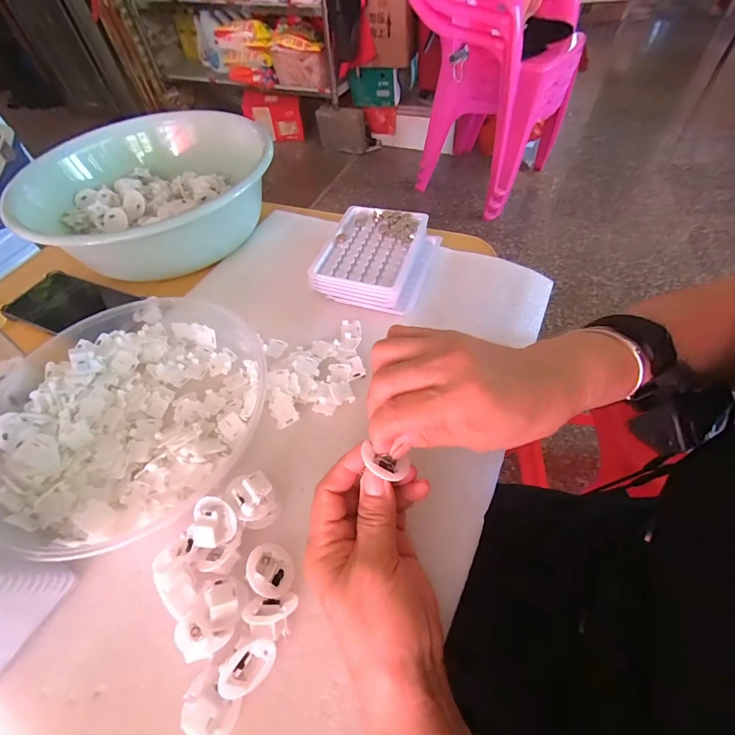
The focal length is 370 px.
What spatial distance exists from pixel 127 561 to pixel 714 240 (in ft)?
7.10

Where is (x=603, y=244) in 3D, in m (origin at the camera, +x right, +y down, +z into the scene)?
(0.986, -0.514, 1.561)

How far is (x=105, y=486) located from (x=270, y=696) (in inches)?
7.30

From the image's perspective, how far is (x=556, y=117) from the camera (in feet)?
5.67

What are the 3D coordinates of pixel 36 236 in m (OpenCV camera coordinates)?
(-0.326, -0.129, 0.369)

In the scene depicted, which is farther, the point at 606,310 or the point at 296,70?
the point at 296,70

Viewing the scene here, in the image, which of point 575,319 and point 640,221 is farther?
point 640,221

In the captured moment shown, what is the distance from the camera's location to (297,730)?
208 millimetres

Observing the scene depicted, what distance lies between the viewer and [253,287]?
459mm

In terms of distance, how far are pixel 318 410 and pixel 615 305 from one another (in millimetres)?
1403

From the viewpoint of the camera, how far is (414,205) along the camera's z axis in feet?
6.00

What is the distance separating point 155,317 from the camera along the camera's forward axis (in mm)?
407

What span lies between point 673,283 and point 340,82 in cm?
179.8

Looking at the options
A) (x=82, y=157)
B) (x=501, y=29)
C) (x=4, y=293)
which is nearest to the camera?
(x=4, y=293)

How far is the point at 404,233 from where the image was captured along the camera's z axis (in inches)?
16.01

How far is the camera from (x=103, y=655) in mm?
233

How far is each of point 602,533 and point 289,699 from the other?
27.8 cm

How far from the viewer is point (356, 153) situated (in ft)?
7.11

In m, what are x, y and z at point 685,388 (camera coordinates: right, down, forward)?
(0.202, 0.013, 0.238)

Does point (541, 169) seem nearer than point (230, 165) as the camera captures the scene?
No

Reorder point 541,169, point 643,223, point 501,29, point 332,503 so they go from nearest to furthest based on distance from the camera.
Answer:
point 332,503 < point 501,29 < point 643,223 < point 541,169

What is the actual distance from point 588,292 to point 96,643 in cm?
158.3

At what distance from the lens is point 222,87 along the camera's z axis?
2065 mm
